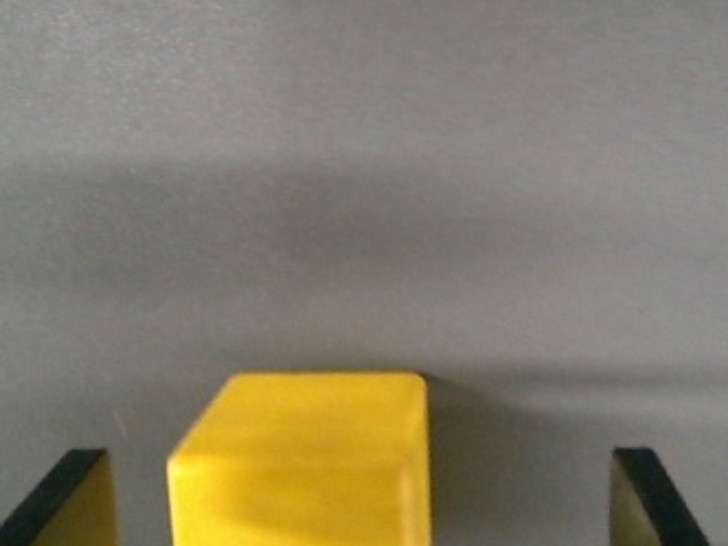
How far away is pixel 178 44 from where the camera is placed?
207 mm

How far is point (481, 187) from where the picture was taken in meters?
0.21

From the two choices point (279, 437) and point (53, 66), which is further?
point (53, 66)

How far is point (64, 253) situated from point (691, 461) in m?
0.17

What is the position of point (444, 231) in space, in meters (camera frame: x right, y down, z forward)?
(0.020, -0.011, 0.210)

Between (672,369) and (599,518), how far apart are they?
0.142 feet

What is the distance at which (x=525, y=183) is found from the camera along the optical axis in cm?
20.5

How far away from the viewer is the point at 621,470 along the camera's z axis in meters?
0.14

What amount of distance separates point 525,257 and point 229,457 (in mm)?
85

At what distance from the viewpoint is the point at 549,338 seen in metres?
0.21

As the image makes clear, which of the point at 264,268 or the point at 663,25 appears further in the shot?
the point at 264,268

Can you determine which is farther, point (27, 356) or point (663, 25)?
point (27, 356)

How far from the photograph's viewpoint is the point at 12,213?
0.22 metres

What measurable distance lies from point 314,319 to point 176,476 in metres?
0.06

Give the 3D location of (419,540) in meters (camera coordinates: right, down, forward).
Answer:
(0.012, 0.057, 0.188)

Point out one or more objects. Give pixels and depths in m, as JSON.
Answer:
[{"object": "block", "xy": [301, 529], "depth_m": 0.173}]

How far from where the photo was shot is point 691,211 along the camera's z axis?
20.2cm

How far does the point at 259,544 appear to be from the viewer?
6.85 inches
